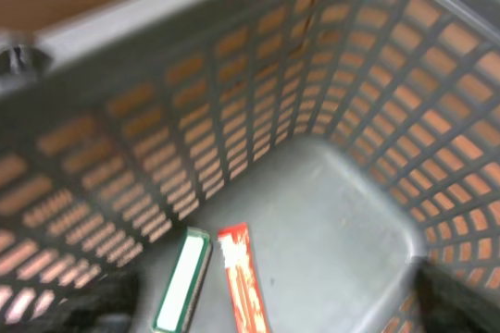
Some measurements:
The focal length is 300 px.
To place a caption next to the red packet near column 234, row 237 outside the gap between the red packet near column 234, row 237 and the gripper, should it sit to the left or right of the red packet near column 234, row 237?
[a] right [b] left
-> [b]
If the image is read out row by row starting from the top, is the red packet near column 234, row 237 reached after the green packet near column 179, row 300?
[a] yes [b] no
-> [b]
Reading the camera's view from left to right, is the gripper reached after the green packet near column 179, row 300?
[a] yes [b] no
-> [a]
